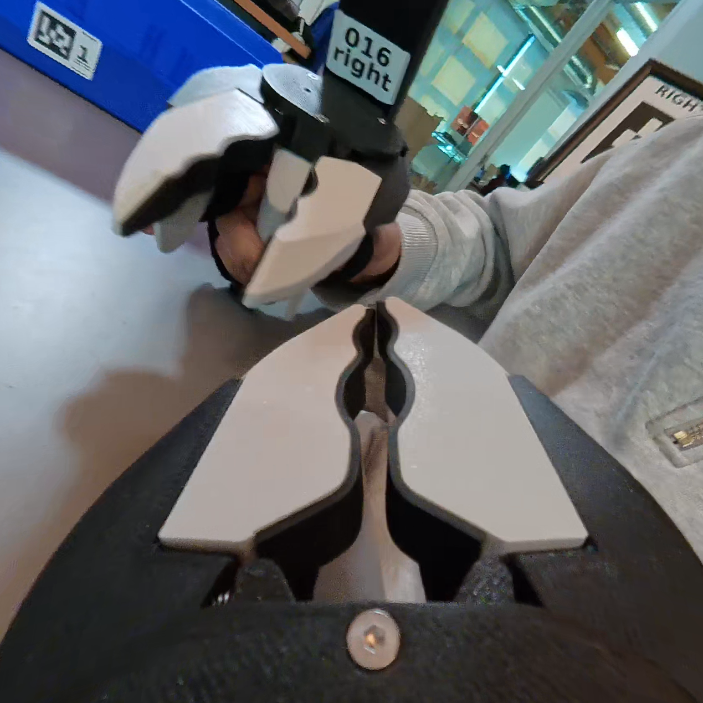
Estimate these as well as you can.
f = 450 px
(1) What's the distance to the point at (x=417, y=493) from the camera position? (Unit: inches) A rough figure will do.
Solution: I'd estimate 3 inches.
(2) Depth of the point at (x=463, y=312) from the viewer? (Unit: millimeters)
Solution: 436 millimeters from the camera.
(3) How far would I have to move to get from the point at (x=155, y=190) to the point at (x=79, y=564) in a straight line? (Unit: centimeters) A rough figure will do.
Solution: roughly 11 centimeters
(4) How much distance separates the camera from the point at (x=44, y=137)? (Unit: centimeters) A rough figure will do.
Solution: The depth is 28 centimeters.
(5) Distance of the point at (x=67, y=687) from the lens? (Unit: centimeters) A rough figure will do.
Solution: 5 centimeters.
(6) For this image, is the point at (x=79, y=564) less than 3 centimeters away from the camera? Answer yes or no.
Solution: No
